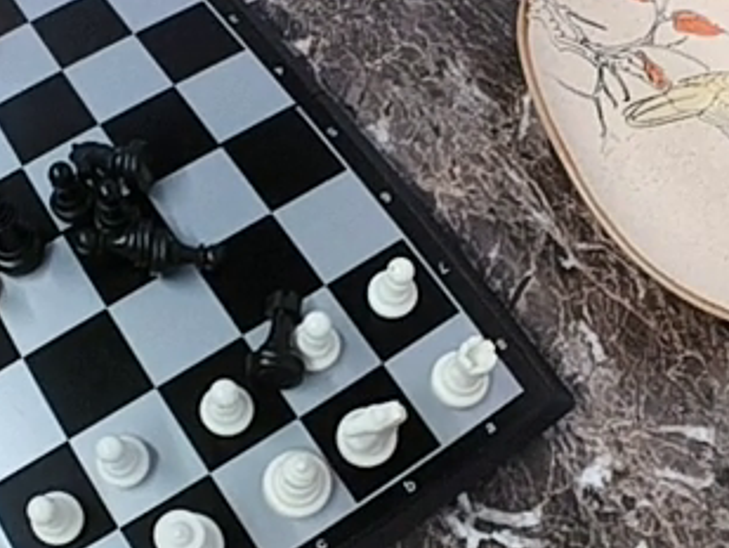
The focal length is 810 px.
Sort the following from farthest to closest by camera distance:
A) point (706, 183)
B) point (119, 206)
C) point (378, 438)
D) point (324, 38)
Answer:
point (324, 38), point (706, 183), point (119, 206), point (378, 438)

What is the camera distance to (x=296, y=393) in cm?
24.5

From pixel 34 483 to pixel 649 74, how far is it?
0.28m

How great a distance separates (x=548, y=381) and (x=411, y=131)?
0.11m

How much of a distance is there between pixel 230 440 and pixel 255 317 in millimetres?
40

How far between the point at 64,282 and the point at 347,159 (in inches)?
4.16

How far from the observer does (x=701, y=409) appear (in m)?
0.28

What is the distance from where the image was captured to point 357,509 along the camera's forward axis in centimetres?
23.2

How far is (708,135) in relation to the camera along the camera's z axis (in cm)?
31.4

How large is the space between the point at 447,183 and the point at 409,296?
6.5 cm

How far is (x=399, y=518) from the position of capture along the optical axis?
233 mm

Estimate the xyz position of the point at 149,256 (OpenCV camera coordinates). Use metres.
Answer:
(-0.067, -0.006, 0.247)

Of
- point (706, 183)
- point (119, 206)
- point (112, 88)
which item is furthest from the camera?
point (706, 183)

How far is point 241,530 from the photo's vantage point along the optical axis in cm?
22.5

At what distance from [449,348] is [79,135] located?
14.9 cm

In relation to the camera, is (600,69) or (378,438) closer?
(378,438)

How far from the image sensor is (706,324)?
291 millimetres

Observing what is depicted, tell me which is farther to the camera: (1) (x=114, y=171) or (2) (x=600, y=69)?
(2) (x=600, y=69)

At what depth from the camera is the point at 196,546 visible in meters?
0.21

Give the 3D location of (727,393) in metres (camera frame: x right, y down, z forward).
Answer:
(0.136, 0.042, 0.280)

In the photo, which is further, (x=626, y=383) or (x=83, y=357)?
(x=626, y=383)

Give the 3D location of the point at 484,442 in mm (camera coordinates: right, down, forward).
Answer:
(38, 51, 245)

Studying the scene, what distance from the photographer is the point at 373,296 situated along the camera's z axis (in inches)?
10.06
